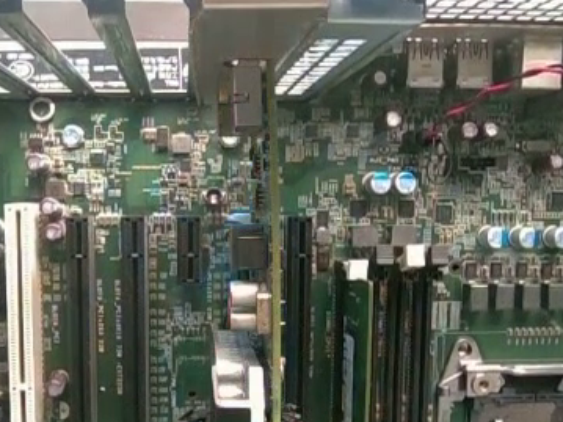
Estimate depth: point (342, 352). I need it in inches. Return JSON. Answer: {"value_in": 9.4}
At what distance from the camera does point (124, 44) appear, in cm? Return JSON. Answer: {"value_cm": 15.0}
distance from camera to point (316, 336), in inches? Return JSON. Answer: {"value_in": 9.4}
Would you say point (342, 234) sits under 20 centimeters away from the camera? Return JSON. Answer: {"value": false}
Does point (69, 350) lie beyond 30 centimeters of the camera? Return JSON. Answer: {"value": false}
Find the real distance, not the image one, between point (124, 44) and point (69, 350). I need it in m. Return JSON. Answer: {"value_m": 0.128}
